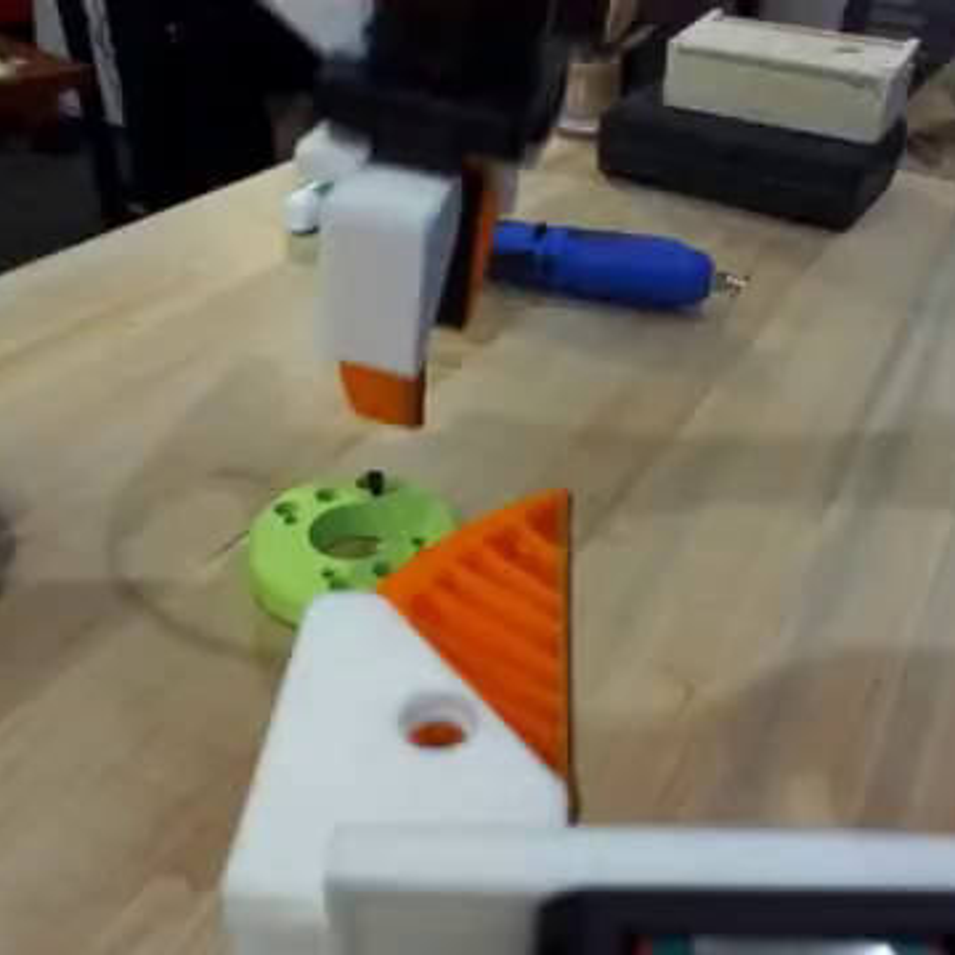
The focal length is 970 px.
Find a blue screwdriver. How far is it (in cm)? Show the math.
Pixel: (630, 269)
Endpoints: (613, 304), (622, 233)
Span in the image = sqrt((622 - 613)**2 + (304 - 233)**2) = 72 px
Real span ~ 4.5 cm
Depth = focal length * real span / span in the image = 970 * 4.5 / 72 = 60.6 cm
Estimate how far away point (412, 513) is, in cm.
42.4
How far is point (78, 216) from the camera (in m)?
2.919
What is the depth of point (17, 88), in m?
1.374
